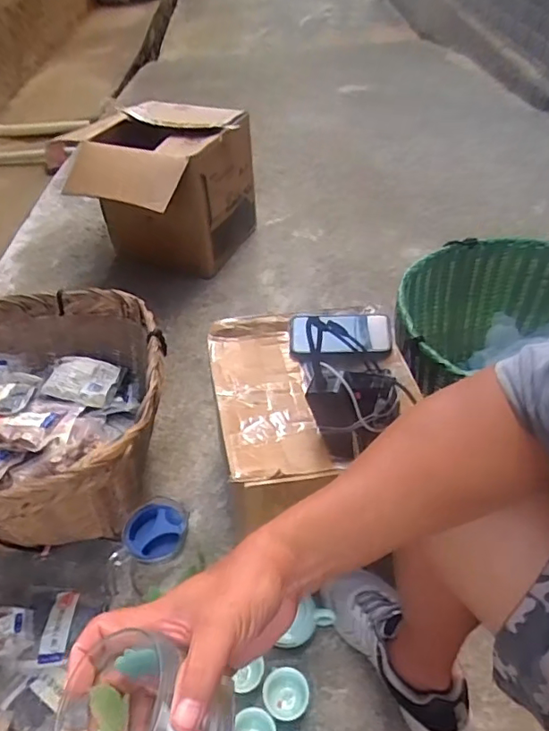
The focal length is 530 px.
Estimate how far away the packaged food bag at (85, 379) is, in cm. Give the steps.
Opposite edges: (51, 372), (116, 390)
Actual size ≈ 13.6 cm
Size in the image = √((116 − 51)² + (390 − 372)²) = 67 px
Depth = focal length × actual size / size in the image = 530 × 13.6 / 67 = 107.6 cm
